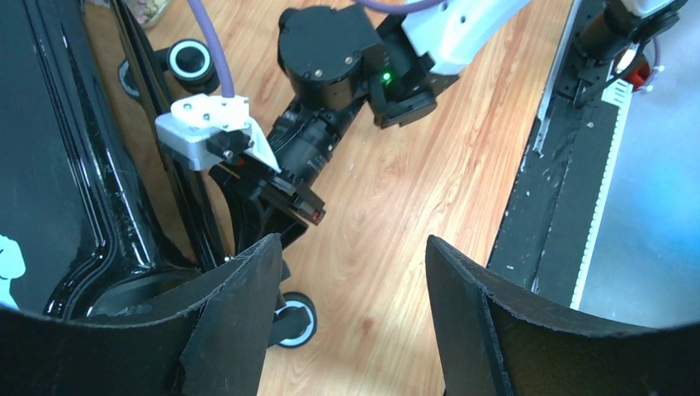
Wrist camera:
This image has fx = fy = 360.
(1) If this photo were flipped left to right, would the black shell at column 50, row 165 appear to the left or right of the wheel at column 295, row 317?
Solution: right
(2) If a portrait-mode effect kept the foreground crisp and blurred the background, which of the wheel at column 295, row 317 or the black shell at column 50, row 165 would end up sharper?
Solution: the black shell
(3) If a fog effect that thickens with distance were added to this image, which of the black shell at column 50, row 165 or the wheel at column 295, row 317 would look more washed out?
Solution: the wheel
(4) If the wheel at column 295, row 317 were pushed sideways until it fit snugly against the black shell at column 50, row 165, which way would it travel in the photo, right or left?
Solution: left
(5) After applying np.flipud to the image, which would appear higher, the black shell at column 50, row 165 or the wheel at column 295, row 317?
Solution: the wheel
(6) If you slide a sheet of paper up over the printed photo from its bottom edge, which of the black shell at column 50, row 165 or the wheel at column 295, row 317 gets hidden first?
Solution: the wheel
